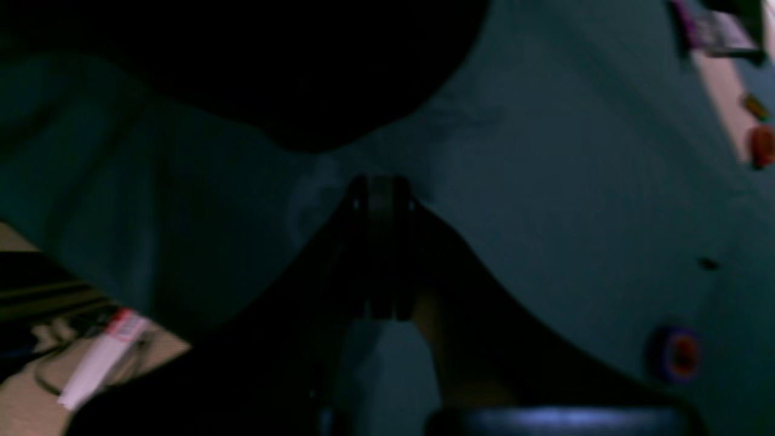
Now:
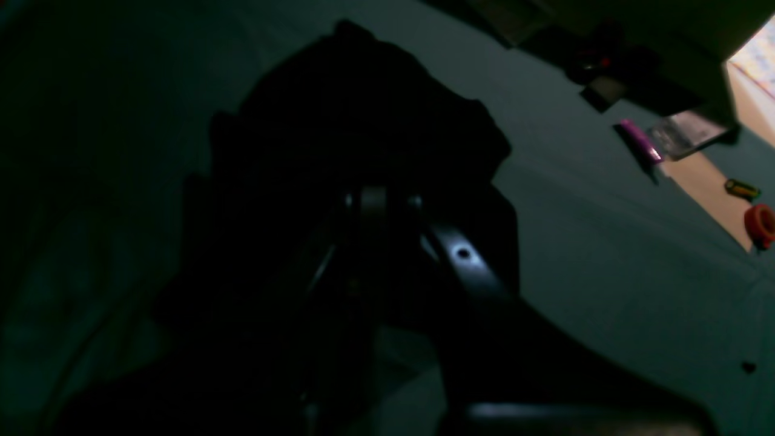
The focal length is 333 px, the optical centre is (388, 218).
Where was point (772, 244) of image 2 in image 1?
[767, 165]
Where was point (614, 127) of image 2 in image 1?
[666, 3]
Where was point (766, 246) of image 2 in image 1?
[762, 165]
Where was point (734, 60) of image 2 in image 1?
out of view
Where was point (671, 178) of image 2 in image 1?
[700, 69]
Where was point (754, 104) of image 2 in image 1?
out of view
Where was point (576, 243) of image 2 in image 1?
[586, 104]
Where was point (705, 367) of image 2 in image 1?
[666, 247]
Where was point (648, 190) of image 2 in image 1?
[673, 77]
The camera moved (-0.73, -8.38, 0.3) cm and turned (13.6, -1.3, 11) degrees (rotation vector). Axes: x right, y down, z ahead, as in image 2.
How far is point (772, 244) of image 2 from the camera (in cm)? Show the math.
Match in image 1: (767, 165)
Lens distortion: too large to triangulate
Estimated depth ≈ 36.7 cm
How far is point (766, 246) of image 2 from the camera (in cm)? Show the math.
Match in image 1: (762, 165)
Lens distortion: too large to triangulate
Estimated depth ≈ 36.1 cm
